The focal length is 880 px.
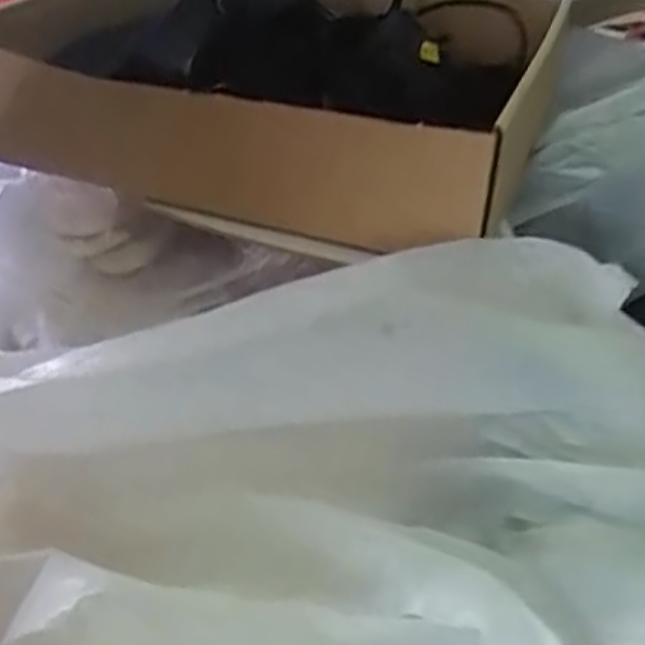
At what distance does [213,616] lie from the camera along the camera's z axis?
12.11 inches

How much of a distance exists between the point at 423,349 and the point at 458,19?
0.376 m

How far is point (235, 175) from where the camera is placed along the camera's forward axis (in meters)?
0.488

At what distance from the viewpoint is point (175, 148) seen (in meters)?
0.489

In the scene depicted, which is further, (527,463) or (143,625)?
(527,463)

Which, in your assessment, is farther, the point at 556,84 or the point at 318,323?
the point at 556,84

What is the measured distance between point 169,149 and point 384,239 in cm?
13.0

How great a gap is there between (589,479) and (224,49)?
1.383 feet

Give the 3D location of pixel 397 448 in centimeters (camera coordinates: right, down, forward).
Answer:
(3.4, 5.7, 39.7)

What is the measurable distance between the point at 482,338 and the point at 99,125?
250mm

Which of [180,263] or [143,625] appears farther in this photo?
[180,263]

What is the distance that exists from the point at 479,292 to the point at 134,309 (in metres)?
0.220

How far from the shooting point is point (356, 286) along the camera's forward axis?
1.327 feet

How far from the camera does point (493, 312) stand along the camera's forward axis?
1.379 ft

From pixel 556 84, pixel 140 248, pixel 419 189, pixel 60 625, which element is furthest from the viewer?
pixel 556 84

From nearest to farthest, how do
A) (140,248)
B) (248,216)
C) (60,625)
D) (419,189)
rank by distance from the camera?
1. (60,625)
2. (419,189)
3. (248,216)
4. (140,248)

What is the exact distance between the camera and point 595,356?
0.432m

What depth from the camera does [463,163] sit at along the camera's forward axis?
42.6 cm

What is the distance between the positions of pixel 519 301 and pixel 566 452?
8.0 centimetres

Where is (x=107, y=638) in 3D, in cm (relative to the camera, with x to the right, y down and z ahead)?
(-7.2, 10.6, 29.9)

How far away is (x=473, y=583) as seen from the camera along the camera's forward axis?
325 millimetres

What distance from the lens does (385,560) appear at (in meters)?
0.331

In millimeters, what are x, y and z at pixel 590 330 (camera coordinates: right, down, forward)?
(136, 4, 440)
